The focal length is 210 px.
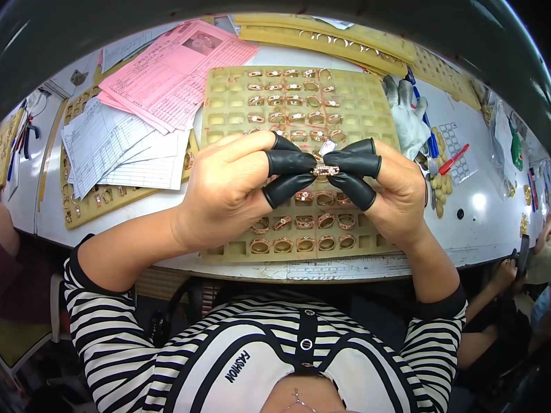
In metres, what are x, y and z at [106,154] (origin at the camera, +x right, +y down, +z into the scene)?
(-0.221, -0.070, 0.208)

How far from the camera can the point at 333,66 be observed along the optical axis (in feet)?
0.915

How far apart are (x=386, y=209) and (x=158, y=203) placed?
0.252 m

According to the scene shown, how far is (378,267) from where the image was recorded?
0.816ft

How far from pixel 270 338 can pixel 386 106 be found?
0.335m

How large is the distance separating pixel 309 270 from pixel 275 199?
127 mm

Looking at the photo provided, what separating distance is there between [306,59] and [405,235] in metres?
0.292

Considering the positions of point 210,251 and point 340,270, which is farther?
point 340,270

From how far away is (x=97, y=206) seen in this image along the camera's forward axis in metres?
0.219

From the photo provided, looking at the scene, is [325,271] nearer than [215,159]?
No

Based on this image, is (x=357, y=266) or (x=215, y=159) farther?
(x=357, y=266)

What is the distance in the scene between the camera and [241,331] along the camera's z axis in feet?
0.652

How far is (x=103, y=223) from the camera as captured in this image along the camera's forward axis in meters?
0.225

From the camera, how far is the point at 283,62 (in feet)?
0.898

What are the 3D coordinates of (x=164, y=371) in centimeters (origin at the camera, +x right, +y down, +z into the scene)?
(-9.5, 14.9, 12.6)

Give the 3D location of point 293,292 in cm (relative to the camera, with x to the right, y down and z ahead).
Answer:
(4.0, 17.9, 41.4)

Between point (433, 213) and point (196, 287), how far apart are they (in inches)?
24.90

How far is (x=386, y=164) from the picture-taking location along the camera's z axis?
140mm

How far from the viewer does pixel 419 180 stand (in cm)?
13.8

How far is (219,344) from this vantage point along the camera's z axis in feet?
0.577

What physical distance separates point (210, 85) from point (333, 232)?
0.796 ft
